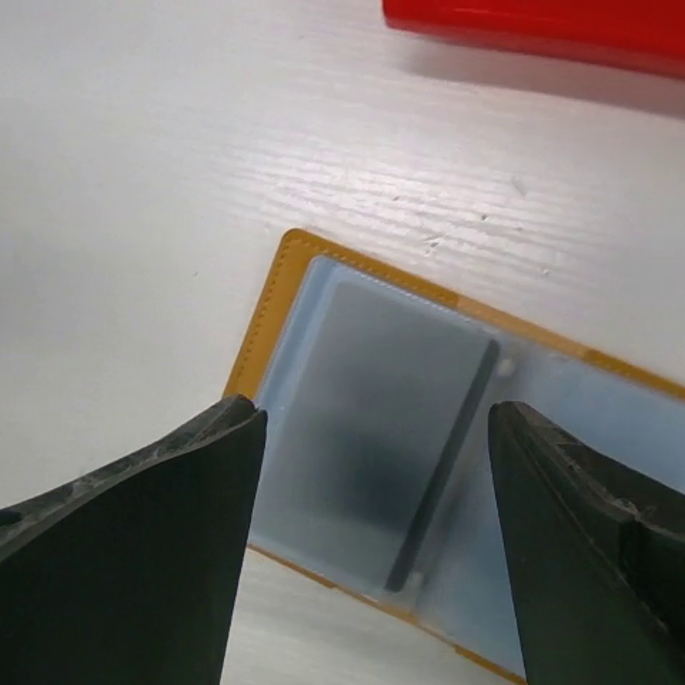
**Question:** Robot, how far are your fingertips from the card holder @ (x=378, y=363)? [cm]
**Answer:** 5 cm

